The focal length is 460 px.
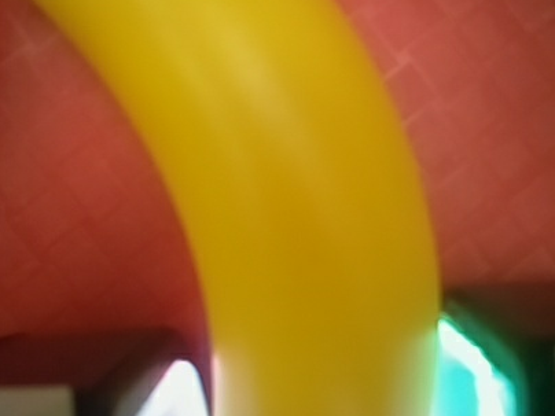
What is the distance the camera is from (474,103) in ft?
0.24

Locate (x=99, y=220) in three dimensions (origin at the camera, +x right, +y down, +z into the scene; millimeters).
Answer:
(-28, 2, 73)

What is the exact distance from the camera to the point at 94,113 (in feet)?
0.24

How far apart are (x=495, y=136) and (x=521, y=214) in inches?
0.55

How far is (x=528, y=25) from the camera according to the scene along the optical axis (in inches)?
2.84

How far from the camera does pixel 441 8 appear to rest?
0.07m

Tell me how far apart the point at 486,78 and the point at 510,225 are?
25 millimetres

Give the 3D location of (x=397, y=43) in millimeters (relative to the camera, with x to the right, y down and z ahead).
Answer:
(20, -27, 72)

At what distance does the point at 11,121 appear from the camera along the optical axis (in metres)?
0.07

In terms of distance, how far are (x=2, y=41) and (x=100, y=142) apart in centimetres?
2.3

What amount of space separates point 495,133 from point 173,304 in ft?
0.20

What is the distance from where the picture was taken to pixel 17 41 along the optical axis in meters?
0.07

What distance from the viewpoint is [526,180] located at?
0.07 m

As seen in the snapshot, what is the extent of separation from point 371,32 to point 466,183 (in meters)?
0.03

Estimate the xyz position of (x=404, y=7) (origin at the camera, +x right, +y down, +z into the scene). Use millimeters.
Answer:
(21, -33, 72)

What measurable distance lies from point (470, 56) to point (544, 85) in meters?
0.01

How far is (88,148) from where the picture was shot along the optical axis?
7.3cm

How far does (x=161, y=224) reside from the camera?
73 mm
